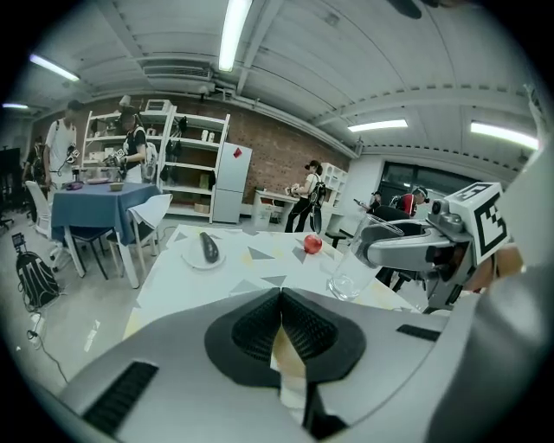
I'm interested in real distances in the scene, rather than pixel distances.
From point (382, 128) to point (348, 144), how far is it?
62.13 inches

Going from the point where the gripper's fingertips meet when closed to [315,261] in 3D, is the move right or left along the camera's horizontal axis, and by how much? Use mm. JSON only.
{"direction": "right", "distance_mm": 130}

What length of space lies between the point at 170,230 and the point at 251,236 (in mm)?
1930

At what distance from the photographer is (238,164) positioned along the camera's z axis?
85.29 inches

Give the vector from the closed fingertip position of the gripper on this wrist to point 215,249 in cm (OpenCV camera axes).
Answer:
(-18.1, 1.7, 22.3)

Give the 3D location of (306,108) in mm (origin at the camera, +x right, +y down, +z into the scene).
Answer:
(614, -2590, 2346)

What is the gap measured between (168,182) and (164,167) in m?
0.280

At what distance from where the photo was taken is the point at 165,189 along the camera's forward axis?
179.4 centimetres

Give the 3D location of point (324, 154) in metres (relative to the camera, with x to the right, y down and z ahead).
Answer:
(1.269, -1.974, 3.361)

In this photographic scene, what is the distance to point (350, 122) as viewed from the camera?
2.288m

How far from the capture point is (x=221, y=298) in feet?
0.776

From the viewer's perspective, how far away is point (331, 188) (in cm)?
356.9

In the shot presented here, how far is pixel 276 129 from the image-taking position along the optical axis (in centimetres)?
268.1

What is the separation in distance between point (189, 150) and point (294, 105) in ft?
8.111

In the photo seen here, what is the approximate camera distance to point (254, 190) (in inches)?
119.65

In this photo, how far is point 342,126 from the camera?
2.656m

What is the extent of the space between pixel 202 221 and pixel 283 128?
2.760 meters

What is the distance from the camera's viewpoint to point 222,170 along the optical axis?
2.091 m

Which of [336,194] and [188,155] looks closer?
[188,155]

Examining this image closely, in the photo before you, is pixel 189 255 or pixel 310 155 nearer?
pixel 189 255

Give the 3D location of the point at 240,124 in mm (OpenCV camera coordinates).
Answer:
(-843, -2149, 2358)

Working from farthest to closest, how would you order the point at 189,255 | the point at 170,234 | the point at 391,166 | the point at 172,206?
the point at 391,166 → the point at 172,206 → the point at 170,234 → the point at 189,255

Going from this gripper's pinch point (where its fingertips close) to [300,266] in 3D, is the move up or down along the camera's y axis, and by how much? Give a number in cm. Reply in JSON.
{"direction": "down", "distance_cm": 9.2}

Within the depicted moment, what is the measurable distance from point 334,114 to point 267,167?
6.177 feet

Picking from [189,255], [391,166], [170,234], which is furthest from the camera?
[391,166]

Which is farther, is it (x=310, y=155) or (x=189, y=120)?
(x=310, y=155)

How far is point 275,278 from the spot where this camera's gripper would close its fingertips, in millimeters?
252
